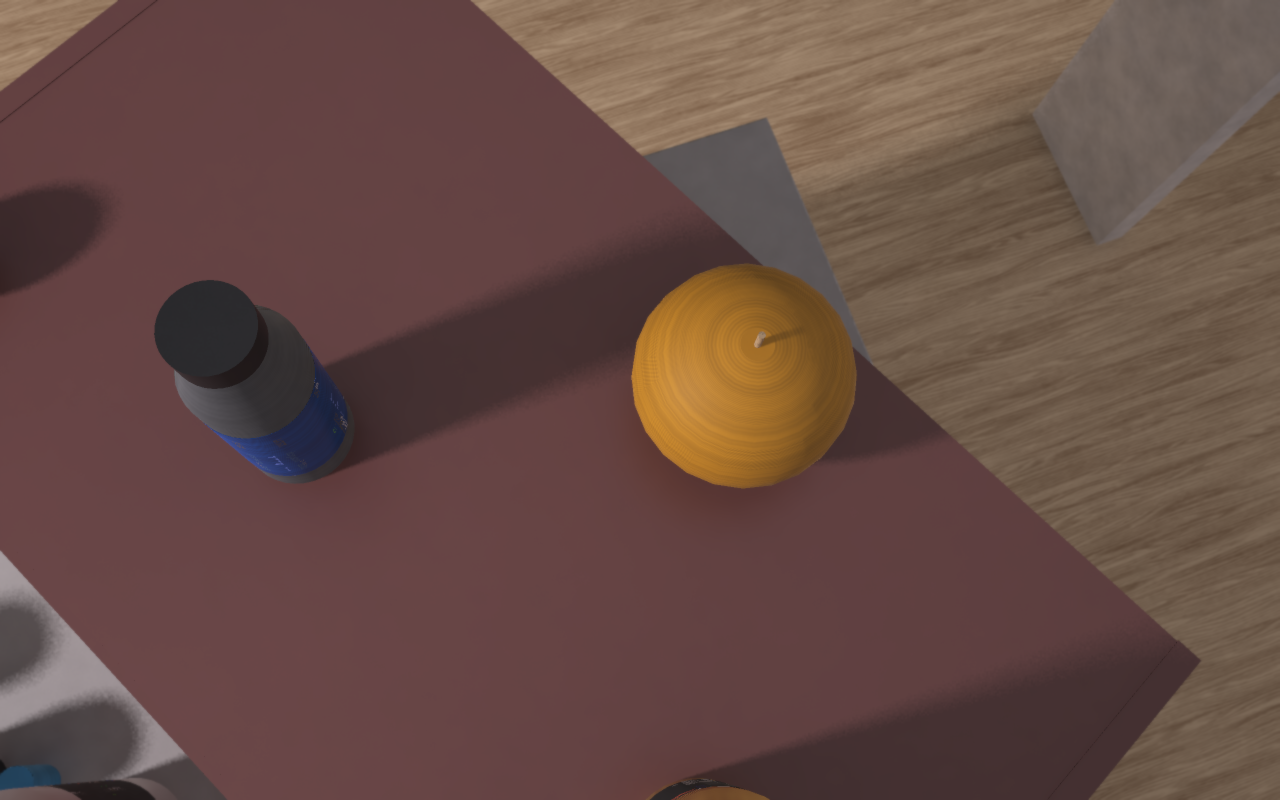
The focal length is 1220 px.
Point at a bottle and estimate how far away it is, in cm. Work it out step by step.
Position in the image: (254, 381)
Opposite edges: (209, 426), (300, 335)
Span in the image = √((300 - 209)² + (426 - 335)²) = 129 px
Physical span ≈ 4.0 cm
Depth = focal length · physical span / span in the image = 1220 · 4.0 / 129 = 37.8 cm
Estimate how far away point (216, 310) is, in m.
0.362
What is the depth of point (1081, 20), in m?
1.778
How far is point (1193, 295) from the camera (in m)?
1.671
